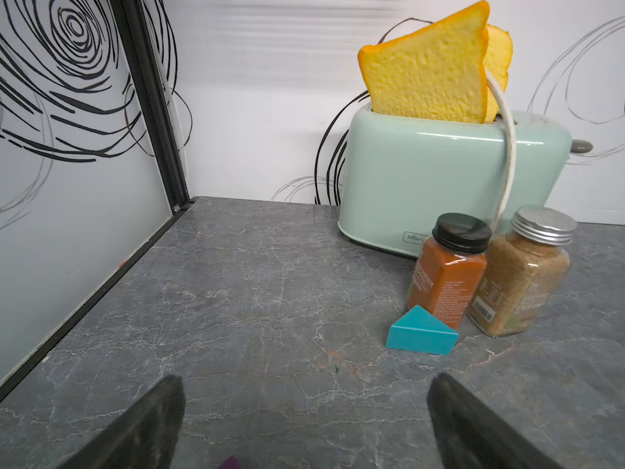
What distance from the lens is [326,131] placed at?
18.25 inches

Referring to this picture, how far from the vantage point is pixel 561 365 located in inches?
9.66

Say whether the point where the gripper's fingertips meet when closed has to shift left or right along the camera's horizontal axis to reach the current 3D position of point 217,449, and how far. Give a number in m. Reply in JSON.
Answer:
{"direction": "left", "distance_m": 0.065}

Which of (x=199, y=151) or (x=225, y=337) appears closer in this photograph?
(x=225, y=337)

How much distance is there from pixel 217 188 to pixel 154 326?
1.052 feet

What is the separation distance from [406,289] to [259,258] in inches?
7.43

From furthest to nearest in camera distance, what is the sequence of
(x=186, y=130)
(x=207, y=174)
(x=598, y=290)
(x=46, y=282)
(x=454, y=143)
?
(x=207, y=174) > (x=186, y=130) > (x=598, y=290) > (x=46, y=282) > (x=454, y=143)

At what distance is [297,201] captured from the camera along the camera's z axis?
529 mm

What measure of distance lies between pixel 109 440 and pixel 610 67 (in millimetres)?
652

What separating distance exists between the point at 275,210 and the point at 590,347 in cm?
41.3

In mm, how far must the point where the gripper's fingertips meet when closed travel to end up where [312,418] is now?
133

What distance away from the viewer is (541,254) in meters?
0.220

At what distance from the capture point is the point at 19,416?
19.2cm

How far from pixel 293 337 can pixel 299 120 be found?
344 mm

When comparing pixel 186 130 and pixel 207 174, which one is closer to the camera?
pixel 186 130

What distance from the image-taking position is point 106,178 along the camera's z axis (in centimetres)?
36.8

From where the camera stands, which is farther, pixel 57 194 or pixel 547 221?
pixel 57 194

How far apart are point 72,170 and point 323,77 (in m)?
0.372

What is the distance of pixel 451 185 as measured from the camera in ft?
0.937

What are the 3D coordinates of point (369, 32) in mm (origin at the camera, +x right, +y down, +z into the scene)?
(85, -281, 397)

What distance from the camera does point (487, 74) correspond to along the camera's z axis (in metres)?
0.251

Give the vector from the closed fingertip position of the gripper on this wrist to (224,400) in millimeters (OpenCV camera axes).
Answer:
(-68, 74, 114)

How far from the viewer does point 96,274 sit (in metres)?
0.352

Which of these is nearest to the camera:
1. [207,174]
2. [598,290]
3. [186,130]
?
[598,290]

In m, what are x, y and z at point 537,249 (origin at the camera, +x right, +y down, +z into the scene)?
(0.183, 0.011, 0.220)

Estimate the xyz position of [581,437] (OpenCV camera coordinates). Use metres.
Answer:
(0.200, 0.141, 0.200)

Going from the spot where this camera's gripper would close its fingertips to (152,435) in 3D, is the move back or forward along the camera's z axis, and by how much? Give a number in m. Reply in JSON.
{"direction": "back", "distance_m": 0.020}
